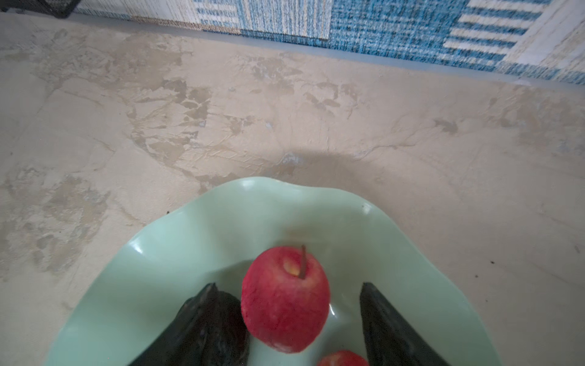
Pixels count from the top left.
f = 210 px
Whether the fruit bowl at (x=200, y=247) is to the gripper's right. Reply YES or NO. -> NO
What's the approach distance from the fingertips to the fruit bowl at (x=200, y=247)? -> 45 millimeters ahead.
